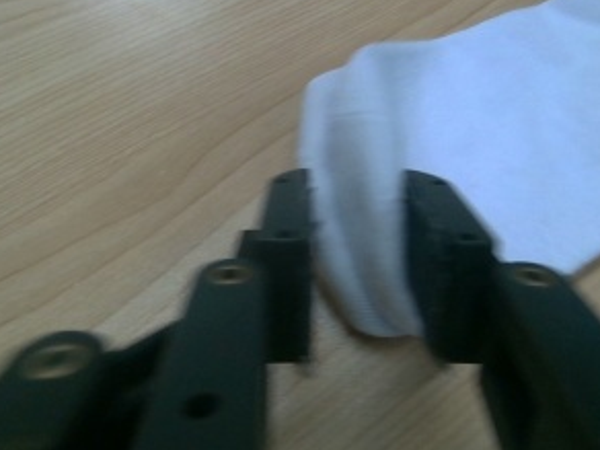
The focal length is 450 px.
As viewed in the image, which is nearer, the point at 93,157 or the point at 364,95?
the point at 364,95

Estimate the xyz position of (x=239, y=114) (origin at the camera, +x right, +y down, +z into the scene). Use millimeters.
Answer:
(-20, -36, 148)

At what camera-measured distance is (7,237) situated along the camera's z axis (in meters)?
0.133

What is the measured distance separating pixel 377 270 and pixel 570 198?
0.059m

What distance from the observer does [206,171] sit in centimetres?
14.0

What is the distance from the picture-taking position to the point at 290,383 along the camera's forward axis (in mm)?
114

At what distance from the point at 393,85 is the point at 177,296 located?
0.286ft

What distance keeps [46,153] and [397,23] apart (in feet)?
0.420

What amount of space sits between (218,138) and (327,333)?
2.79 inches

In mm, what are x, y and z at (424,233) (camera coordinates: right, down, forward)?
(24, 2, 83)

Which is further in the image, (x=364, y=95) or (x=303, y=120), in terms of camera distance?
(x=303, y=120)

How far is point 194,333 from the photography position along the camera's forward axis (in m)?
0.063

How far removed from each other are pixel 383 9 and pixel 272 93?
57 mm

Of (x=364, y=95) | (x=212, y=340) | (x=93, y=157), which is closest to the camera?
(x=212, y=340)

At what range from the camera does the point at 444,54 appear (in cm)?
14.1

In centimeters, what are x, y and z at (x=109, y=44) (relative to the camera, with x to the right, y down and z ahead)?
(-6.8, -6.5, 16.3)

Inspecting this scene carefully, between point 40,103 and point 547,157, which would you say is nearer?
point 547,157

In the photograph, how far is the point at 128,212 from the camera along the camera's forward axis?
0.442 ft

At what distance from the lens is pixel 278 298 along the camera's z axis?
0.262 ft

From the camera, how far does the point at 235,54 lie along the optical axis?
0.158 m

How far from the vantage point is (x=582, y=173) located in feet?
0.380

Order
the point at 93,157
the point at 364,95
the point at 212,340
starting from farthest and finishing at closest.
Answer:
the point at 93,157 → the point at 364,95 → the point at 212,340

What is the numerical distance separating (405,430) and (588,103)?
108mm
